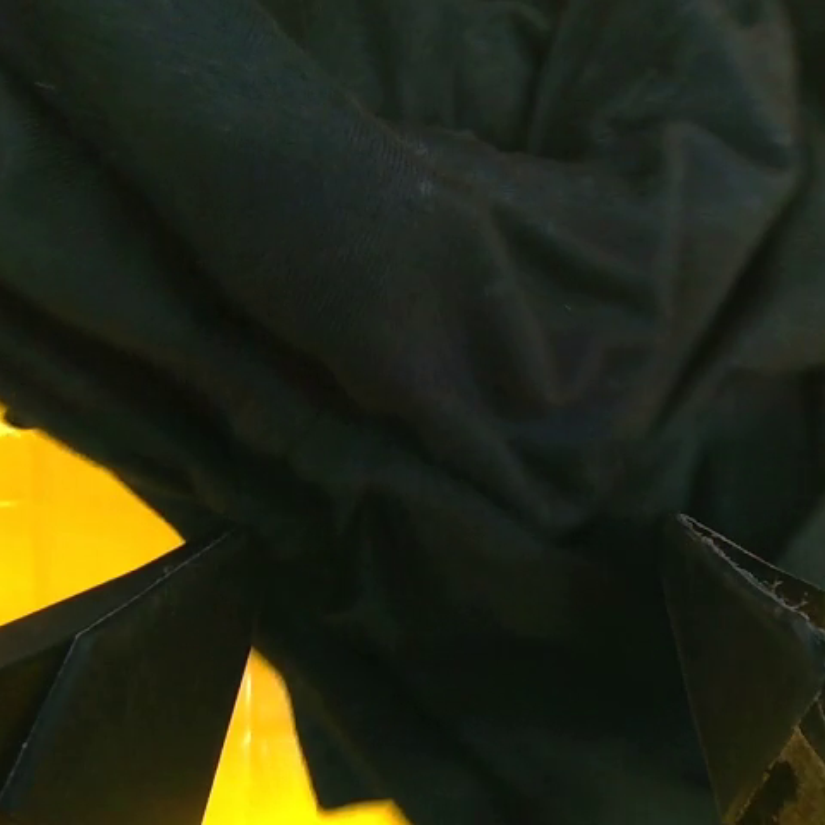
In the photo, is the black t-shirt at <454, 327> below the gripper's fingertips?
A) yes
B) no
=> B
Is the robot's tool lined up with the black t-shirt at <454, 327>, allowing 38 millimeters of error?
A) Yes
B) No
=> B
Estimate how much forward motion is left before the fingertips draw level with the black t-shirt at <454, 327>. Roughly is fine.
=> 7 millimeters
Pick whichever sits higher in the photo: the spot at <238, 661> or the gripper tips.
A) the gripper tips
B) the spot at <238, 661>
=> A
